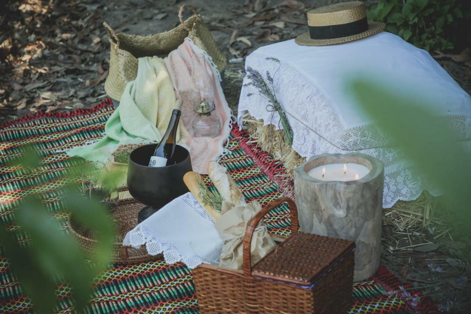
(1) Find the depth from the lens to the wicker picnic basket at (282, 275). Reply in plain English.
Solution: The wicker picnic basket at (282, 275) lies at roughly 1.67 metres from the camera.
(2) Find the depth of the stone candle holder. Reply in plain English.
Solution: The stone candle holder lies at roughly 1.86 metres from the camera.
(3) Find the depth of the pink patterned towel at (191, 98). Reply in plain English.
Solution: The pink patterned towel at (191, 98) lies at roughly 2.90 metres from the camera.
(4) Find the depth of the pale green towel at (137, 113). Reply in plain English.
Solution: The pale green towel at (137, 113) lies at roughly 2.79 metres from the camera.
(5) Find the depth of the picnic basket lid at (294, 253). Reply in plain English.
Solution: The picnic basket lid at (294, 253) lies at roughly 1.75 metres from the camera.
